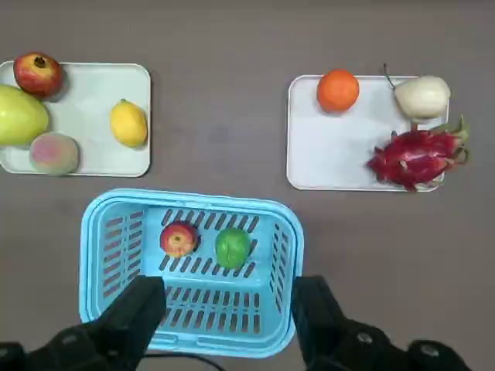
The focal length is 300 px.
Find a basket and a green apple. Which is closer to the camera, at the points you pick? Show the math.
Basket: pixel (101, 254), depth ≈ 45.4 cm
Green apple: pixel (232, 245), depth ≈ 53.2 cm
Compare the depths: 45.4 < 53.2
Closer to the camera: basket
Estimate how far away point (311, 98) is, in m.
0.580
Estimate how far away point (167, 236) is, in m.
0.545
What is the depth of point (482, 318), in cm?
60.5
